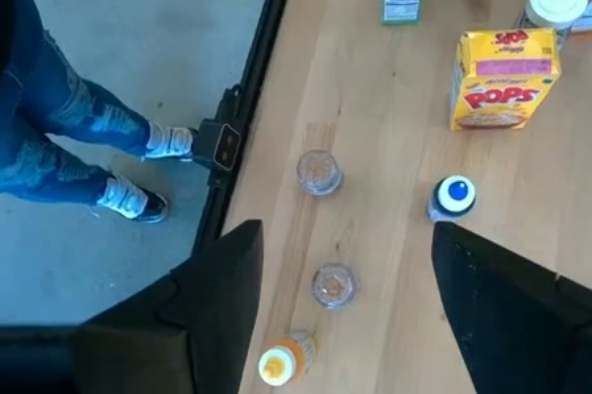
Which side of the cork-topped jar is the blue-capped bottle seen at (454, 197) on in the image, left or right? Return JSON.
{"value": "right"}
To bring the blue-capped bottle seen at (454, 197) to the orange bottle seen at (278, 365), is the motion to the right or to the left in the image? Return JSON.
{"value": "left"}
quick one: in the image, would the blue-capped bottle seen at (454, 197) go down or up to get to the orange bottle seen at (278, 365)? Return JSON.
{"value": "down"}
